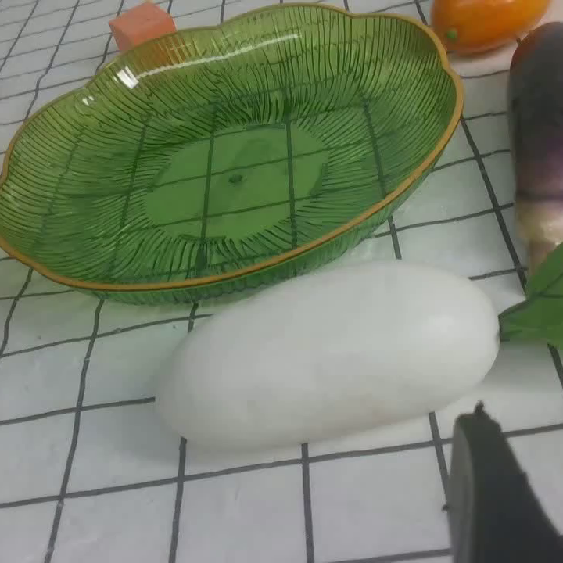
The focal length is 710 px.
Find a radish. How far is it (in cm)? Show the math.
Position in the image: (329, 352)
Edge pixels: (385, 261), (421, 415)
Size in the image = √((421 - 385)² + (415 - 261)²) = 158 px
Physical size ≈ 5.5 cm
Depth = focal length · physical size / size in the image = 710 · 5.5 / 158 = 24.7 cm
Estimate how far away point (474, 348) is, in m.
0.235
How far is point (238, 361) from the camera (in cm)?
24.0
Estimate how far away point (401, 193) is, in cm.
29.2
